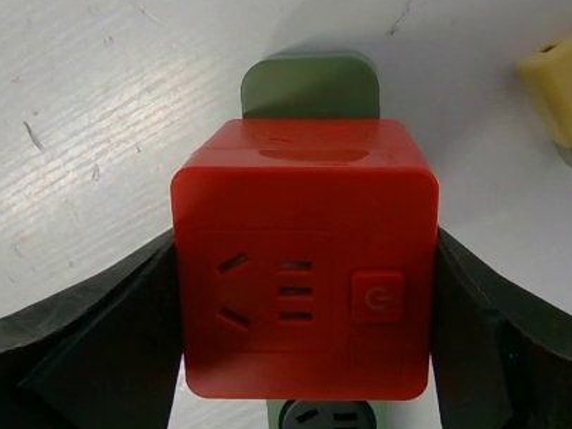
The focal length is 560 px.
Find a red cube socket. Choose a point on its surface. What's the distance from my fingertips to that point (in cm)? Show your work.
Where the fingertips would meet: pixel (307, 240), depth ≈ 14.9 cm
Red cube socket: pixel (307, 217), depth ≈ 11.5 cm
Ahead = object depth - fingertip depth = 11.5 - 14.9 = -3.4 cm
Right of the fingertips ≈ 0.1 cm
Down from the fingertips ≈ -0.9 cm
Total distance = √(ahead² + right² + down²) = √((-3.4)² + 0.1² + (-0.9)²) = 3.5 cm
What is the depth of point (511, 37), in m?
0.197
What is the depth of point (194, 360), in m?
0.125
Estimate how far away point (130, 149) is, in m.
0.214
